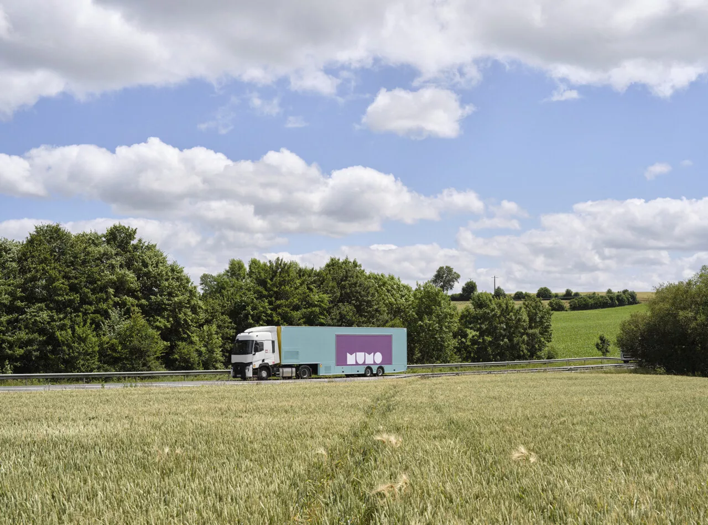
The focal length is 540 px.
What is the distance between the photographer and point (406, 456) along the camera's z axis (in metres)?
6.71

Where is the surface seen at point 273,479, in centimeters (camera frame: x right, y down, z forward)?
(-82, 223, 552)

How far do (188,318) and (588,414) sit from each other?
4539 cm

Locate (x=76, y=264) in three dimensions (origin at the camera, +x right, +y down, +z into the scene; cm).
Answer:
(-2461, 20, 4775)

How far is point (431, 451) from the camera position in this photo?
7102 millimetres

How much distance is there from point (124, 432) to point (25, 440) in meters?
1.53

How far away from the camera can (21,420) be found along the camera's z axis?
12.8 meters

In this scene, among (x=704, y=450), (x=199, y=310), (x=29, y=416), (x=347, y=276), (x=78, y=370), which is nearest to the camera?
(x=704, y=450)

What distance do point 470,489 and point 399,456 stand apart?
1.72 meters

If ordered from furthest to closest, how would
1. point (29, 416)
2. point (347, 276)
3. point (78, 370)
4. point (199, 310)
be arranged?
point (347, 276)
point (199, 310)
point (78, 370)
point (29, 416)

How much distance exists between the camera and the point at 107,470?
633cm

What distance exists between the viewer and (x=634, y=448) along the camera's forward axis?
290 inches

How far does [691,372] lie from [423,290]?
33.6m

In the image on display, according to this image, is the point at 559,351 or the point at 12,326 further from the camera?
the point at 559,351

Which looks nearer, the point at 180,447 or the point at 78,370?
the point at 180,447

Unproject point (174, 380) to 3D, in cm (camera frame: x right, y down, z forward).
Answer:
(-1309, 863, 3931)

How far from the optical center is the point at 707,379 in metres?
37.8

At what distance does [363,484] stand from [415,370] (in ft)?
165

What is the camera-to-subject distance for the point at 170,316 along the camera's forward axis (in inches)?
2023

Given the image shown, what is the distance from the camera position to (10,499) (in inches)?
208

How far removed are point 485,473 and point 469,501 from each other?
1.09m

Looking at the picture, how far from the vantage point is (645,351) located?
50156mm
